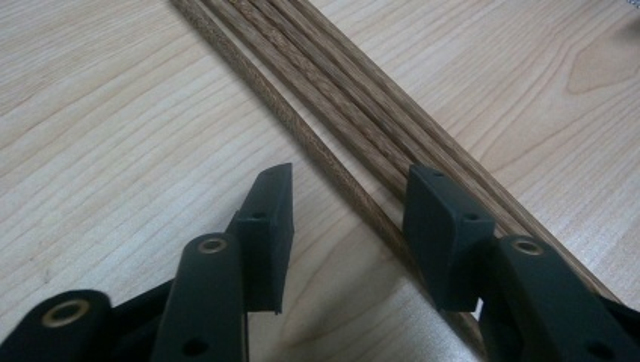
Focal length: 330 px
far object point (547,94) vs point (541,248): Point (547,94)
measured distance the sticks seen at (317,46) to point (541,248): 4.3 in
the sticks seen at (317,46) camera distance: 5.4 in
camera depth of point (510,100): 5.3 in
point (613,106) camera range: 5.3 in
point (500,272) depth: 2.5 in
